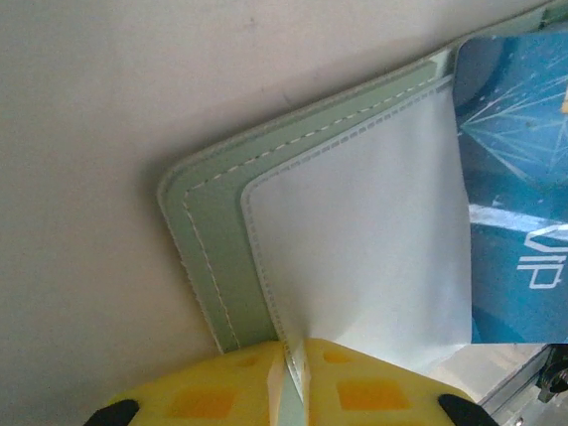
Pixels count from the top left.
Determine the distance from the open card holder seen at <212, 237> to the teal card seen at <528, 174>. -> About 7.5 cm
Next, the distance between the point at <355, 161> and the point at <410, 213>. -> About 2.6 cm
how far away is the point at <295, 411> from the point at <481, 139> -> About 8.2 cm
